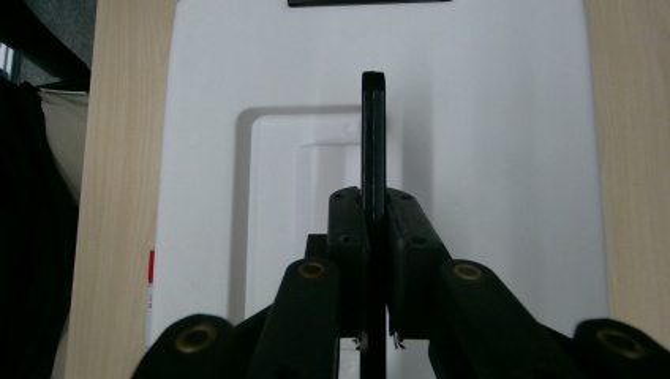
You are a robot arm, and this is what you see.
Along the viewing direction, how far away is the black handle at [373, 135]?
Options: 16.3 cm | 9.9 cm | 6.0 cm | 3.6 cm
9.9 cm
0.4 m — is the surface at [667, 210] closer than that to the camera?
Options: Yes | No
Yes
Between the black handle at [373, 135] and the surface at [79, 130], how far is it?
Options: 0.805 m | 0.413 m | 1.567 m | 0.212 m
0.413 m
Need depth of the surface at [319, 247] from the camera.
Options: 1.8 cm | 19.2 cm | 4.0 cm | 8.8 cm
8.8 cm
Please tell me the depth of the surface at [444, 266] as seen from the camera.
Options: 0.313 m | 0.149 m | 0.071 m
0.071 m
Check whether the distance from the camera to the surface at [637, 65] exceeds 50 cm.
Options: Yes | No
No
